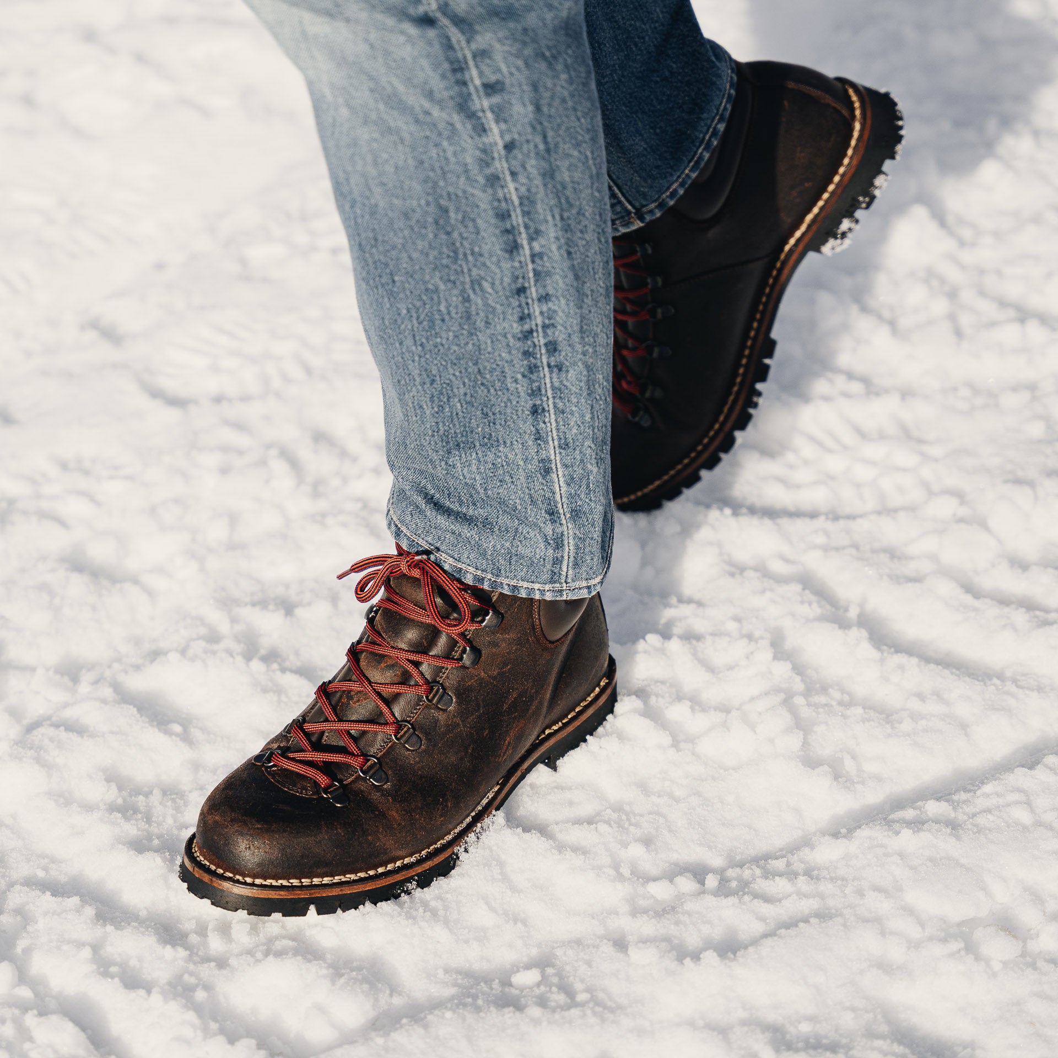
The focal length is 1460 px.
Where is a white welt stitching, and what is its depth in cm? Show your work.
Location: (414, 857)
Edges: (214, 873), (608, 683)
Span in the image = sqrt((608 - 214)^2 + (873 - 683)^2) = 437 px
True span: about 25.3 cm
Depth = focal length * true span / span in the image = 1460 * 25.3 / 437 = 84.5 cm
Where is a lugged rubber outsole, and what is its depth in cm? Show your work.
Location: (399, 877)
Edges: (225, 909), (611, 712)
Span in the image = sqrt((611 - 225)^2 + (909 - 712)^2) = 433 px
True span: about 25.3 cm
Depth = focal length * true span / span in the image = 1460 * 25.3 / 433 = 85.3 cm
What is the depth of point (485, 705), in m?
0.860
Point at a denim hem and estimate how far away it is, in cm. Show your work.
Location: (490, 578)
Edges: (390, 533), (594, 593)
Span in the image = sqrt((594 - 390)^2 + (593 - 533)^2) = 213 px
True span: about 11.8 cm
Depth = focal length * true span / span in the image = 1460 * 11.8 / 213 = 80.9 cm
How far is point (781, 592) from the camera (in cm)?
101.2
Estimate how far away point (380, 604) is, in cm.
85.3
